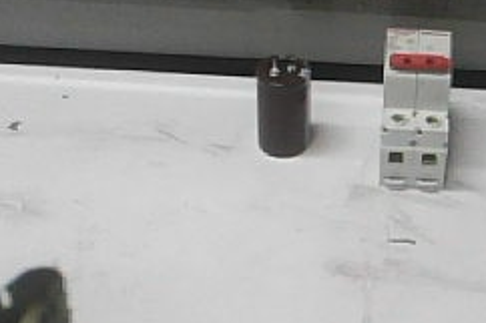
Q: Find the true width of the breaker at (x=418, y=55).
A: 3 cm
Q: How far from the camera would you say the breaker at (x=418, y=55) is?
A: 51 cm
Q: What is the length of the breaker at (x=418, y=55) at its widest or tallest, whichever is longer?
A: 8 cm
